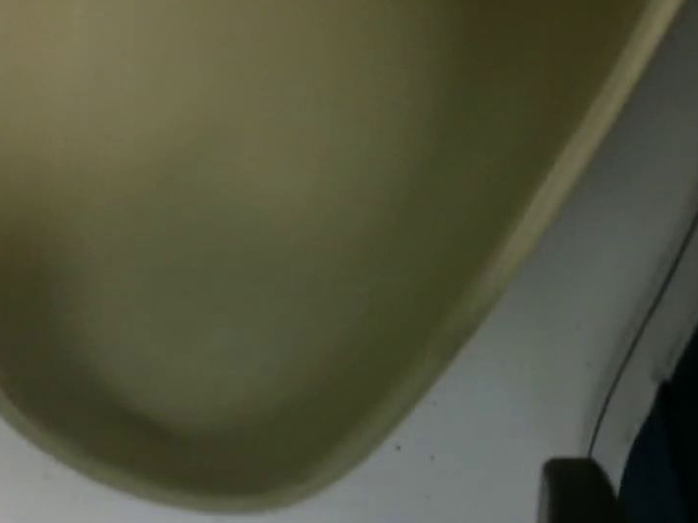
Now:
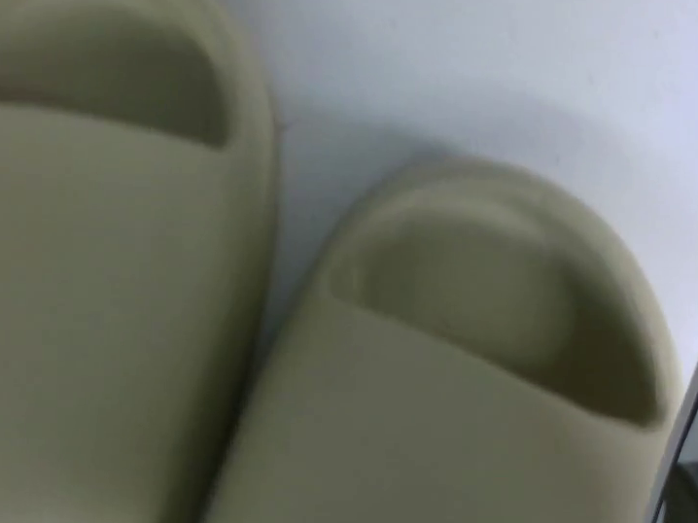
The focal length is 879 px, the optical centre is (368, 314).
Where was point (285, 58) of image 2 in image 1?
out of view
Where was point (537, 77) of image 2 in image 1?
out of view
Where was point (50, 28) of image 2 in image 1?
out of view
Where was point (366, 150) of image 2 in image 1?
out of view
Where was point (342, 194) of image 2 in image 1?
out of view
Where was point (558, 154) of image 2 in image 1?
out of view
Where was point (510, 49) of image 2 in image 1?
out of view
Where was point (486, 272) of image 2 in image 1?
out of view
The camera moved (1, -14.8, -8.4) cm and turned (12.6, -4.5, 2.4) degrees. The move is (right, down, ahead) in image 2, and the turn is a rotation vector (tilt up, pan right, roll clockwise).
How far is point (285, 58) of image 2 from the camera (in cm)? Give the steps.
Match in image 1: out of view, so can't triangulate
Estimated depth: about 21.8 cm
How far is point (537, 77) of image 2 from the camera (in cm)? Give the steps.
Match in image 1: out of view, so can't triangulate
Estimated depth: about 21.6 cm
